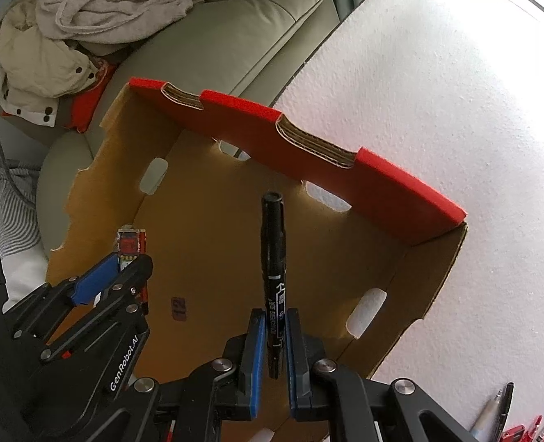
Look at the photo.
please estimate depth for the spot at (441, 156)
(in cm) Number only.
16.5
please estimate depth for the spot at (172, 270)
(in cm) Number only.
21.0
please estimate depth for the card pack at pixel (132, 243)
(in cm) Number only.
16.3
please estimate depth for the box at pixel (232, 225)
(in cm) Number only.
19.9
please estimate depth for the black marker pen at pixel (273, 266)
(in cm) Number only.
9.6
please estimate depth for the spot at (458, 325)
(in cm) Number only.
13.9
